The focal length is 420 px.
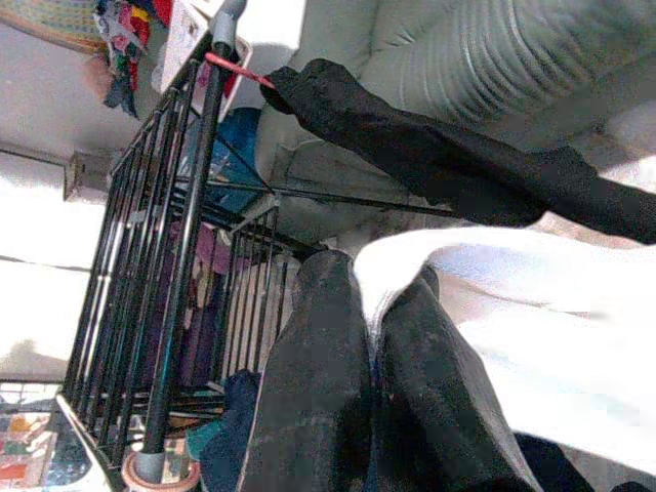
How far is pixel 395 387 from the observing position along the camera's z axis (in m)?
0.060

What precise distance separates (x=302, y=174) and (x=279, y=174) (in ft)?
0.208

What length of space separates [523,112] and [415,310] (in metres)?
0.789

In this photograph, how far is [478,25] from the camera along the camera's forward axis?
0.689 meters

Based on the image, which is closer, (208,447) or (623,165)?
(208,447)

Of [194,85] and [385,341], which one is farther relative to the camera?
[194,85]

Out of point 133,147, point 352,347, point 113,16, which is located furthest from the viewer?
point 113,16

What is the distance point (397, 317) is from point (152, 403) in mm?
386

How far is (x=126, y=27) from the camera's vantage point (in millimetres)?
1468

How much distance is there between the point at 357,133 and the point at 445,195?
161 mm

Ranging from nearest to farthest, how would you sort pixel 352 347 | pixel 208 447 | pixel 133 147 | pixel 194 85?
pixel 352 347 < pixel 208 447 < pixel 194 85 < pixel 133 147

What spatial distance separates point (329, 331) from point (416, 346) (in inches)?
0.52

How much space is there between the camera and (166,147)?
61.4 centimetres

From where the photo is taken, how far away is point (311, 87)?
0.461 meters

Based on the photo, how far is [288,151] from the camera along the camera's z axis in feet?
3.410

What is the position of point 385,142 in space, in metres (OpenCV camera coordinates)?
(0.057, -0.111, 0.444)

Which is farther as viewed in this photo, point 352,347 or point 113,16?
point 113,16

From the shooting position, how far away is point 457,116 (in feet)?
2.561

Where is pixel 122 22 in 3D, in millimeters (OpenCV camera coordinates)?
(-745, -799, 1457)

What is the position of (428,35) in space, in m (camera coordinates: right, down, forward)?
(0.192, -0.423, 0.825)

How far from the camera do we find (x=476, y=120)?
0.775m

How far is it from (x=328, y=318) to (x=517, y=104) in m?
0.771

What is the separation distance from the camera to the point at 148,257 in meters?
0.563
